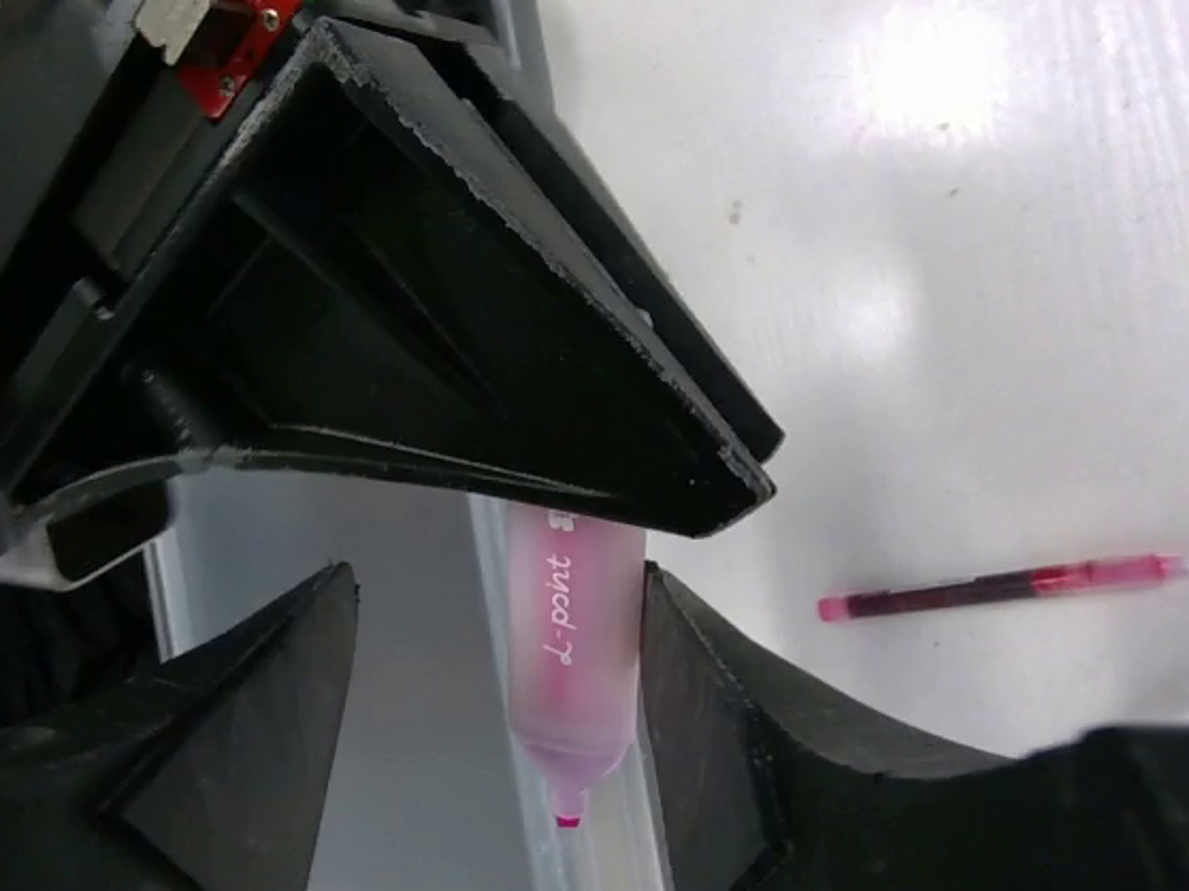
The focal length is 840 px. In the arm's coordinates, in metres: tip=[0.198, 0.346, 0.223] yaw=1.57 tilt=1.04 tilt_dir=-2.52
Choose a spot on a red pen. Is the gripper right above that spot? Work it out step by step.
Red pen: at (1134, 572)
Where the gripper would land: (929, 492)
Gap right in the picture ≈ 0.062 m
Gap up in the picture ≈ -0.020 m
Picture right, in the arm's axes = (cos(yaw), sin(yaw)) = (cos(1.57), sin(1.57)) = (0.001, 1.000)
Picture up, in the arm's axes = (-sin(yaw), cos(yaw)) = (-1.000, 0.001)
Move = gap right × picture right + gap up × picture up = 0.062 × (0.001, 1.000) + (-0.020) × (-1.000, 0.001) = (0.020, 0.062) m
New position = tip + move = (0.198, 0.346) + (0.020, 0.062) = (0.218, 0.408) m
Length of the move = √(0.020² + 0.062²) = 0.065 m
Lined up (within 0.02 m)? 0.065 ≥ 0.02, so no
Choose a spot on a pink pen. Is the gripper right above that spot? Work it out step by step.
Pink pen: at (576, 589)
Where the gripper would land: (929, 492)
Gap right in the picture ≈ 0.016 m (measured parallel to the ground, though from here the point appears left of the landing spot)
Gap up in the picture ≈ 0.001 m
Picture right, in the arm's axes = (cos(yaw), sin(yaw)) = (cos(1.57), sin(1.57)) = (0.001, 1.000)
Picture up, in the arm's axes = (-sin(yaw), cos(yaw)) = (-1.000, 0.001)
Move = gap right × picture right + gap up × picture up = 0.016 × (0.001, 1.000) + 0.001 × (-1.000, 0.001) = (-0.001, 0.016) m
New position = tip + move = (0.198, 0.346) + (-0.001, 0.016) = (0.197, 0.362) m
Length of the move = √((-0.001)² + 0.016²) = 0.016 m
Lined up (within 0.02 m)? 0.016 < 0.02, so yes
